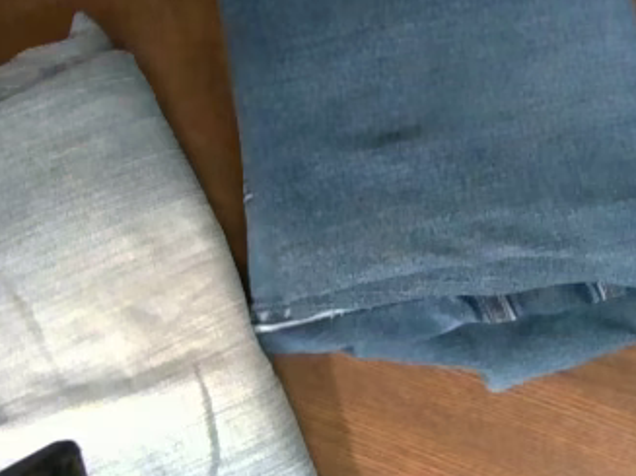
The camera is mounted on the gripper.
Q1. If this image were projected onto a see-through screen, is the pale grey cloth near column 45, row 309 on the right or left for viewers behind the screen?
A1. Right

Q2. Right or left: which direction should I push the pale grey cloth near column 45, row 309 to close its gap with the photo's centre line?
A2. Right

